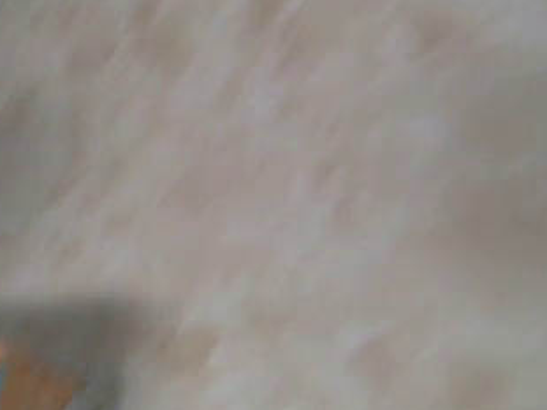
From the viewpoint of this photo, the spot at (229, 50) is 16.7 inches away.
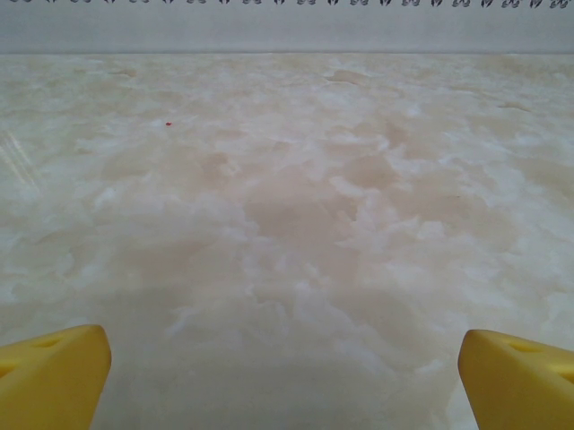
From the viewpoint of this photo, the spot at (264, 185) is 9.3 inches away.
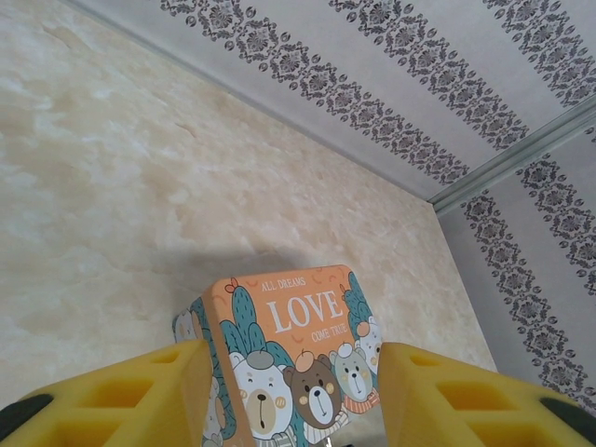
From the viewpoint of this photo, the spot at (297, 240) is 18.5 inches away.
